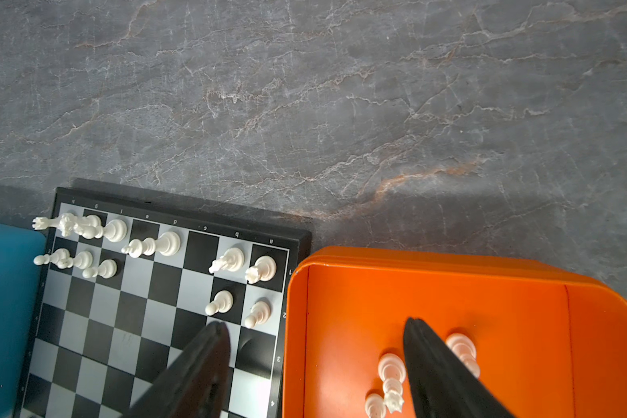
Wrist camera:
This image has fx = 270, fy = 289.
The along-axis distance from the fingertips to the board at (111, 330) works out to eleven centimetres.
The left/right displacement of the board relative to the tool tip is nineteen centimetres to the left.
Along the gripper's pointing direction, the orange tray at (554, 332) lies ahead of the fingertips by six centimetres.
I need to move sideways to line up with the orange tray, and the move is sixteen centimetres to the right.
